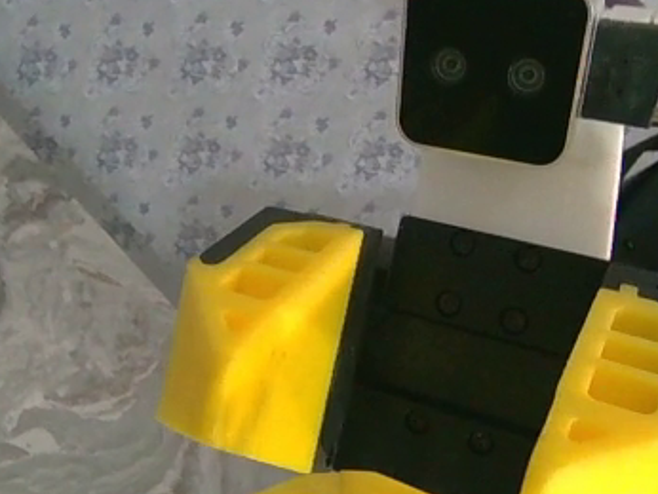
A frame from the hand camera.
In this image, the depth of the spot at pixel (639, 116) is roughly 0.15 metres.
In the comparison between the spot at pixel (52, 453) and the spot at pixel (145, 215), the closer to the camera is the spot at pixel (52, 453).
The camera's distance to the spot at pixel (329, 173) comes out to 0.67 metres.
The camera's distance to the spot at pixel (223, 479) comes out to 0.61 metres.
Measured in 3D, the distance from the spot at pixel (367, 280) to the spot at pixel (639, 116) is 0.07 metres.
